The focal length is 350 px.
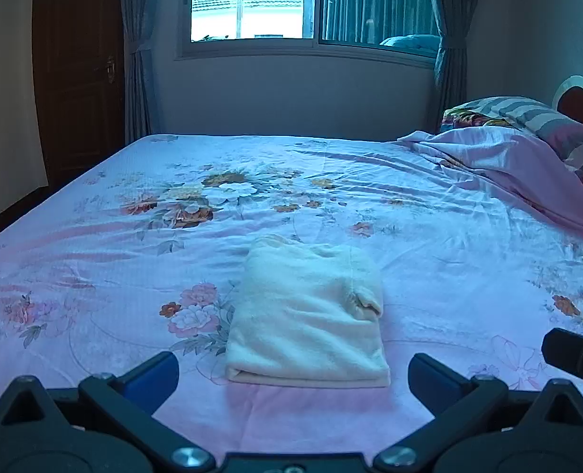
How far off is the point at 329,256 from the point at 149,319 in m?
0.30

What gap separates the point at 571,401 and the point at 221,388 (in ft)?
1.16

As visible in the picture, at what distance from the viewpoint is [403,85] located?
2.02 m

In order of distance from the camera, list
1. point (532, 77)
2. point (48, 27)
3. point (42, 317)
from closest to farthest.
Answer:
point (42, 317), point (532, 77), point (48, 27)

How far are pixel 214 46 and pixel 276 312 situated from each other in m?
2.13

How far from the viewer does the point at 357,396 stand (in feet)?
1.16

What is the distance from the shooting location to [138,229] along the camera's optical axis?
0.70 metres

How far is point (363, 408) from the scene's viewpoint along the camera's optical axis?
339 millimetres

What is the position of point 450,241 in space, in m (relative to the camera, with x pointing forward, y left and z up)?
(0.683, -0.331, -0.004)

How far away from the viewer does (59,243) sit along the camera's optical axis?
25.48 inches

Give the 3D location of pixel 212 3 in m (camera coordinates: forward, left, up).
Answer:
(1.988, 0.535, 1.615)

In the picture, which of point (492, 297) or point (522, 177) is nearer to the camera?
point (492, 297)

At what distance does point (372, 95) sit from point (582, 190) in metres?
1.49

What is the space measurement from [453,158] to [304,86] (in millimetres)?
1238

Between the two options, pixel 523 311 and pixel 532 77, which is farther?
pixel 532 77

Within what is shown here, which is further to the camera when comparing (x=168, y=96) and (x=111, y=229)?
(x=168, y=96)

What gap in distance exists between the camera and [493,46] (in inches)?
70.35

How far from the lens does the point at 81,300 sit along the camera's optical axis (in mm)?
491

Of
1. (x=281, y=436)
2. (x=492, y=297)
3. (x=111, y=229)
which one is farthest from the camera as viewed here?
(x=111, y=229)

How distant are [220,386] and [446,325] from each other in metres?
0.32

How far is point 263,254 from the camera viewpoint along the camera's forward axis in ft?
1.79

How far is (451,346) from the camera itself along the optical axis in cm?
42.2

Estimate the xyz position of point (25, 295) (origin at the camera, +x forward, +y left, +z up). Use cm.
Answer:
(48.7, 47.2, -9.1)
